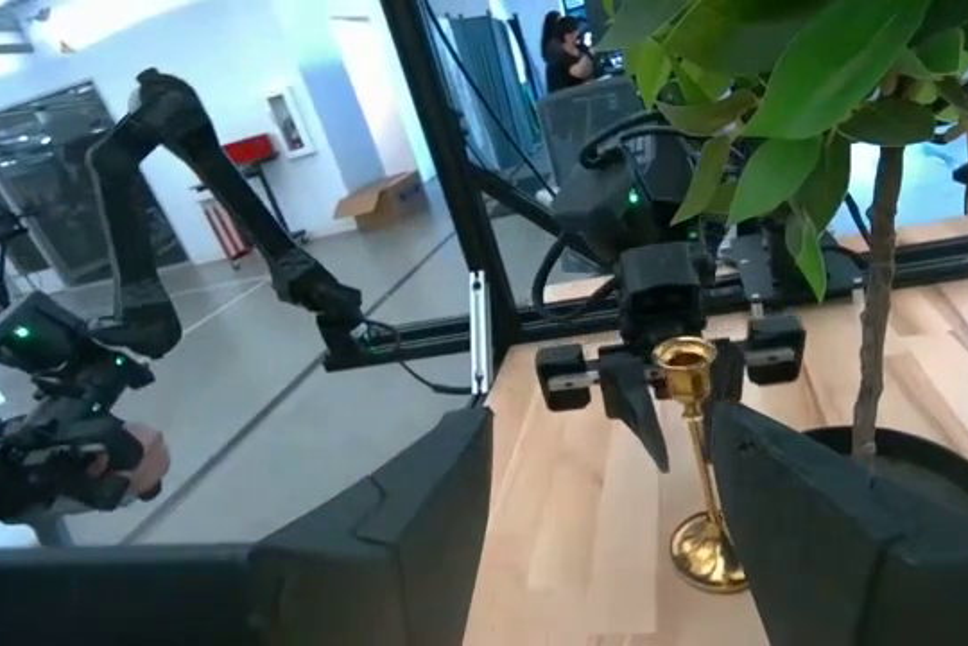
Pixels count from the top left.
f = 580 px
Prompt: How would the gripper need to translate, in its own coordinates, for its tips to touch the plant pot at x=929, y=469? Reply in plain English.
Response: I can touch the plant pot at x=929, y=469 with my fingertips by moving 0.185 m right, 0.118 m down and 0.158 m forward.

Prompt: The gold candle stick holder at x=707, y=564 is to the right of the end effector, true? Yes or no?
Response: Yes

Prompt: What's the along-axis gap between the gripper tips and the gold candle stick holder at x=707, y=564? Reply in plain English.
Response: Depth-wise, along the approach, the gold candle stick holder at x=707, y=564 lies in front of the fingers by 0.205 m.

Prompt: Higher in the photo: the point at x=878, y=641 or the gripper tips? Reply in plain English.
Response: The gripper tips are higher in the photo.

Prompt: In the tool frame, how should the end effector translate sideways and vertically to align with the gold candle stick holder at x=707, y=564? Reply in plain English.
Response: Aligning the claw with the gold candle stick holder at x=707, y=564 in the end effector's frame takes 0.091 m right and 0.224 m down.

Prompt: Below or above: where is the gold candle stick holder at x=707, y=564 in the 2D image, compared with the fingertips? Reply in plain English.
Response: The gold candle stick holder at x=707, y=564 appears below the fingertips in the 2D image.

